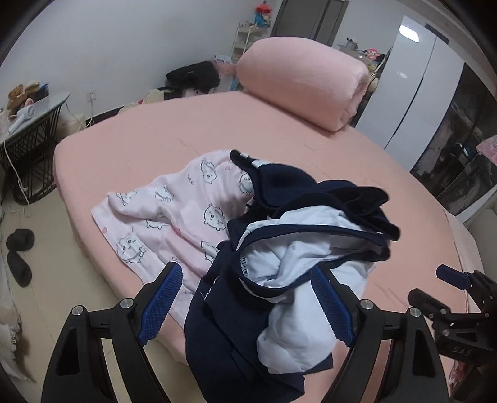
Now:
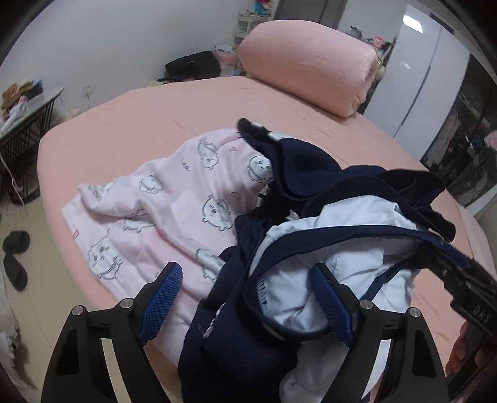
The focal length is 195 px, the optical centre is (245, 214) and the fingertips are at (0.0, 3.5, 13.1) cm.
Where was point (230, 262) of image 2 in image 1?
[222, 250]
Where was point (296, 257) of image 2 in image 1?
[263, 242]
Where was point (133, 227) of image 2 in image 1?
[154, 225]
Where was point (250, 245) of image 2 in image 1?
[237, 239]
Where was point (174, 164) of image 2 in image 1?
[182, 179]
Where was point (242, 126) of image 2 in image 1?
[233, 156]
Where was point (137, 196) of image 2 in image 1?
[157, 203]
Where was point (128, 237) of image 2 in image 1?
[151, 233]
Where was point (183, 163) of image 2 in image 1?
[189, 179]
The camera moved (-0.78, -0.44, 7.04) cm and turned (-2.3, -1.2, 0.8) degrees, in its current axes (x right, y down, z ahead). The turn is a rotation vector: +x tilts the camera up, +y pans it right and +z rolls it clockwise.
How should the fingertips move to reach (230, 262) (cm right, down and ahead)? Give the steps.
Match in image 1: (222, 250)
Lens distortion: small
Without the rotation = (222, 250) rotated by (2.3, 1.2, -0.8) degrees = (227, 242)
Shift in y = 242 - 262 = -20 px
Pixels from centre = 242 - 214 = 28 px
Depth = (focal length * move down - pixels from centre * move ahead) / shift = (195 * (-0.44) - 28 * 7.04) / (-20) = (-85.8 - 197.12) / (-20) = -282.92 / (-20) = 14.1 cm
Right of the camera = (x - centre x) * depth / focal length = (230 - 245) * 14.1 / 195 = -1.1 cm
Down from the camera = (y - centre y) * depth / focal length = (262 - 214) * 14.1 / 195 = 3.5 cm
From the fingertips = (right, down, depth) - fingertips = (-1.1, 3.5, 14.1) - (0.0, 3.5, 13.1) = (-1.1, 0.0, 1.0) cm
If I closed now, would that point be between the fingertips? maybe
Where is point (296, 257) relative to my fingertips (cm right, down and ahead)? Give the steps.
Match in image 1: (263, 242)
Lens distortion: small
Without the rotation = (263, 242) rotated by (2.3, 1.2, -0.8) degrees = (267, 234)
Shift in x = 267 - 296 = -29 px
Pixels from centre = 267 - 245 = 22 px
Depth = (focal length * move right - pixels from centre * move ahead) / shift = (195 * (-0.78) - 22 * 7.04) / (-29) = (-152.1 - 154.88) / (-29) = -306.98 / (-29) = 10.6 cm
Right of the camera = (x - centre x) * depth / focal length = (296 - 245) * 10.6 / 195 = 2.8 cm
Down from the camera = (y - centre y) * depth / focal length = (257 - 214) * 10.6 / 195 = 2.3 cm
From the fingertips = (right, down, depth) - fingertips = (2.8, 2.3, 10.6) - (0.0, 3.5, 13.1) = (2.8, -1.2, -2.5) cm
If I closed now, would that point be between the fingertips? maybe
